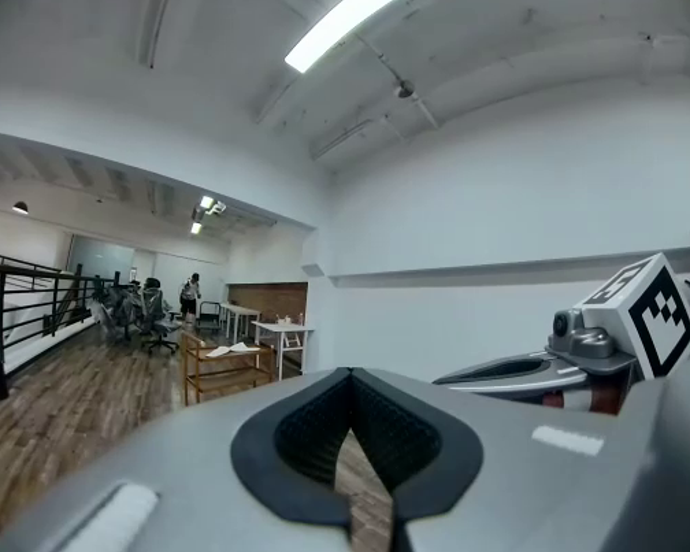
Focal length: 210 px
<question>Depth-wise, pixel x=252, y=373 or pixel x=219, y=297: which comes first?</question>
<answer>Pixel x=252, y=373.</answer>
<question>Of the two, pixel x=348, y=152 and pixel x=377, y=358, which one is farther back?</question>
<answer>Pixel x=348, y=152.</answer>
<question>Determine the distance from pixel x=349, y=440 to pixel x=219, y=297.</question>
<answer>About 20.3 ft.</answer>
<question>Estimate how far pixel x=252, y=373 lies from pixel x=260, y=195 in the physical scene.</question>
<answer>About 6.3 ft.</answer>
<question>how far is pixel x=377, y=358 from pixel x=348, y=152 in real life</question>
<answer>About 8.7 ft.</answer>
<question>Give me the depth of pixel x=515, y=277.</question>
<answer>About 4.5 ft.</answer>
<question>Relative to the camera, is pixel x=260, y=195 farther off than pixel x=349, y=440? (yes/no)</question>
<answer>Yes.</answer>
